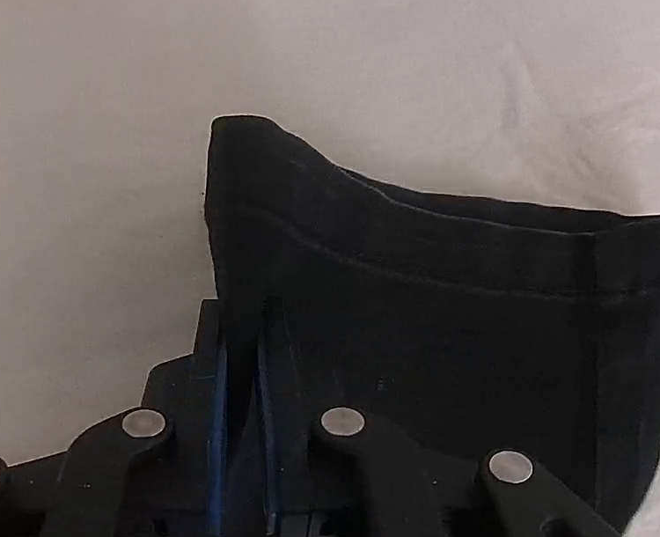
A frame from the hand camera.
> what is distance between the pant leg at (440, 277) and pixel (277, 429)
~0.085 meters
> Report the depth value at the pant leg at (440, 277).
~0.157 meters
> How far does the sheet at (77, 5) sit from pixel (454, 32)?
~0.139 meters
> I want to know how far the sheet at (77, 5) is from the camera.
~0.172 meters
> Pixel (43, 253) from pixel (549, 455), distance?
~0.175 meters
